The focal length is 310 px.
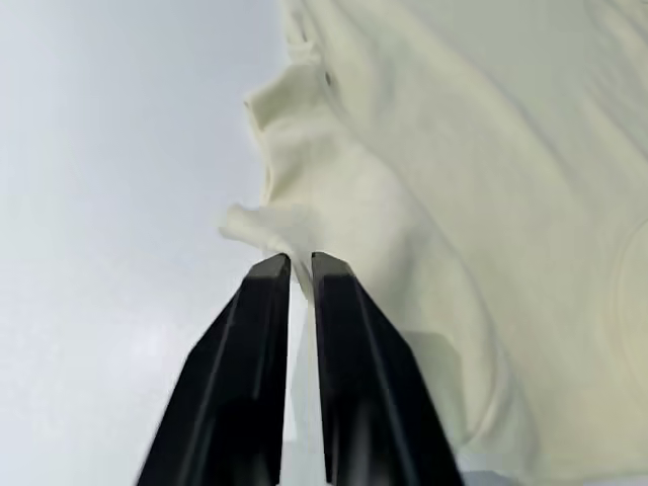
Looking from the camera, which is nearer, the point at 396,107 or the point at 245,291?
the point at 245,291

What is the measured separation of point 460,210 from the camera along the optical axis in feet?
0.540

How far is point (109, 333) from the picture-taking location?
0.126 meters

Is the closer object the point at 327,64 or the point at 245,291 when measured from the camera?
the point at 245,291

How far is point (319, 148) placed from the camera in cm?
15.9

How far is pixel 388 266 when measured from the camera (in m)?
0.132

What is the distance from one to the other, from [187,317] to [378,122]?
0.147m

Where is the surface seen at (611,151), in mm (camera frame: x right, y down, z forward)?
(180, -66, 190)

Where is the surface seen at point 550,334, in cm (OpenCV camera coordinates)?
(10.7, 3.7, 14.5)

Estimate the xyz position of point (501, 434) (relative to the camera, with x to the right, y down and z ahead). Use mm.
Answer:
(70, 70, 120)

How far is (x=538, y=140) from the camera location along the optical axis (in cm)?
18.5

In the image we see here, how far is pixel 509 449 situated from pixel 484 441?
1.1 cm

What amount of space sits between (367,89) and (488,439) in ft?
0.618

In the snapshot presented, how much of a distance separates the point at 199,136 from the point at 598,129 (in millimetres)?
245

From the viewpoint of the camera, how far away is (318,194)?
0.491 feet

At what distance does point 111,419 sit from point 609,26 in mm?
421

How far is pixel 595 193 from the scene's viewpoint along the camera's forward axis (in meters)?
0.176

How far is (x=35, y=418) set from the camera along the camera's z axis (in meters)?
0.112

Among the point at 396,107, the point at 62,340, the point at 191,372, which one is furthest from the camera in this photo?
the point at 396,107

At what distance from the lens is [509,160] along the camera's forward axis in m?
0.177

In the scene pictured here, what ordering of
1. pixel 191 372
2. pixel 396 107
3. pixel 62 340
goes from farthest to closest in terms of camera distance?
pixel 396 107, pixel 62 340, pixel 191 372

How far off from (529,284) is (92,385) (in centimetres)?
19.8

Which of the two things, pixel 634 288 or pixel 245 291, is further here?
pixel 634 288
